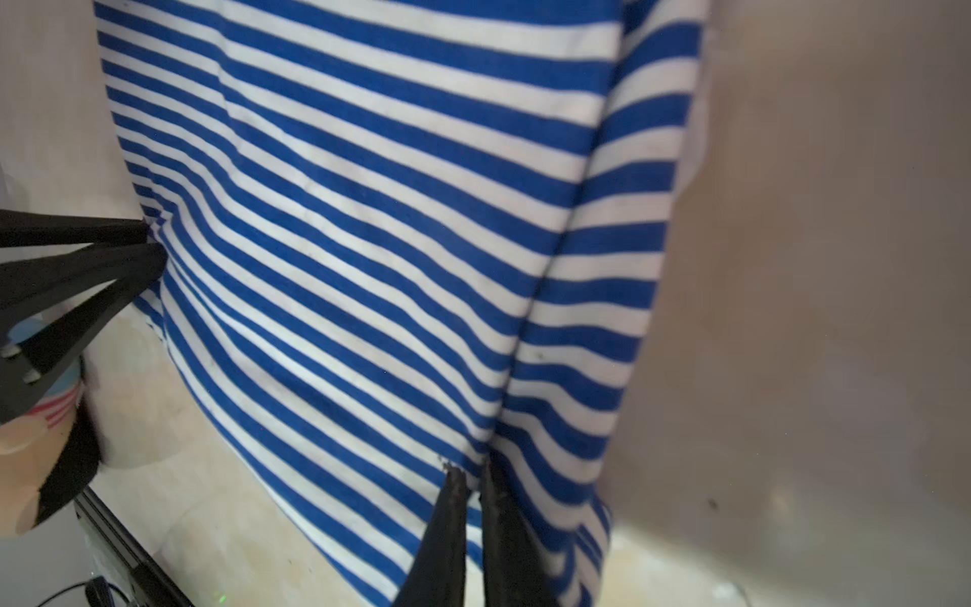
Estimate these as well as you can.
[request] What's the along-axis gap between the gripper tips and the cloth at (402, 171), in mm?
[reply] 30 mm
[request] Could you tell me how far to the left or right the cloth at (402, 171) is from the fingers, in mm?
[reply] left: 17 mm
[request] How far up or down in the gripper frame must the TCP shift to be aligned with the cloth at (402, 171), in mm?
[reply] up: 74 mm
